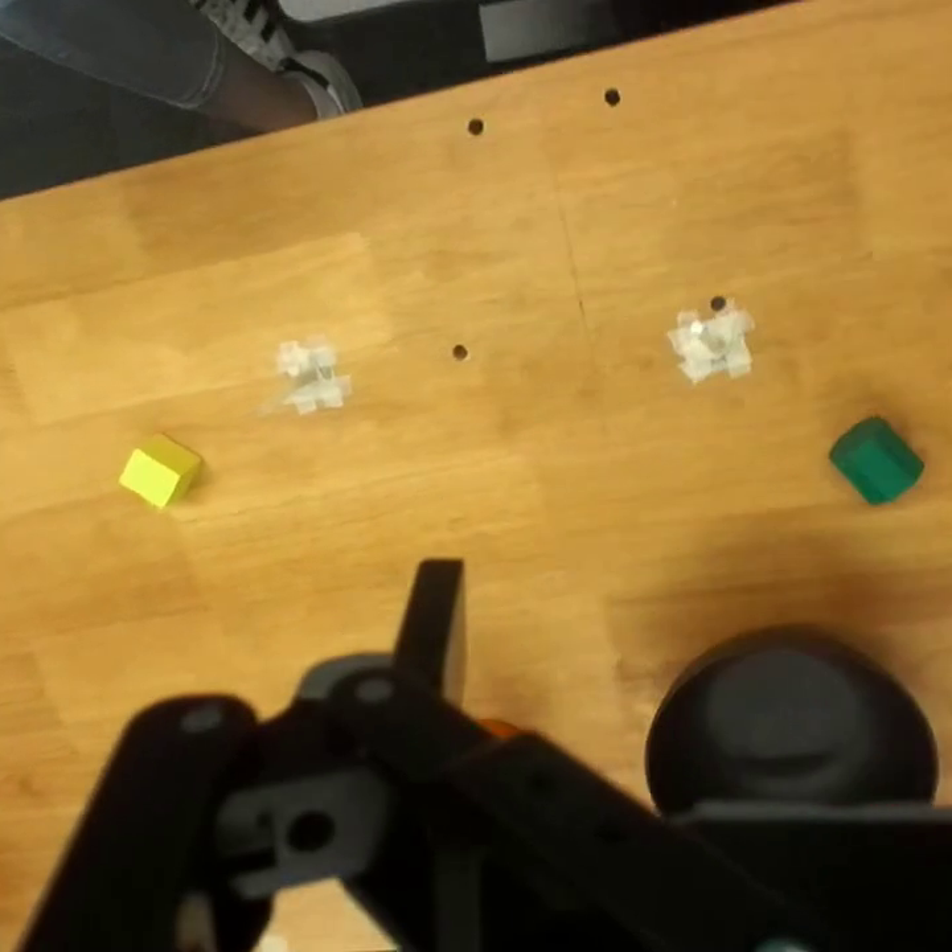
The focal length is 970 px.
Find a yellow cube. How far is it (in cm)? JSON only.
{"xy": [160, 471], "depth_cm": 62.8}
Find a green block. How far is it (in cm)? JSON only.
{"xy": [872, 454], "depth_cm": 54.2}
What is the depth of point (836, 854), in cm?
9.1
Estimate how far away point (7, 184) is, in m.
1.388
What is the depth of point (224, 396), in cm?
63.7
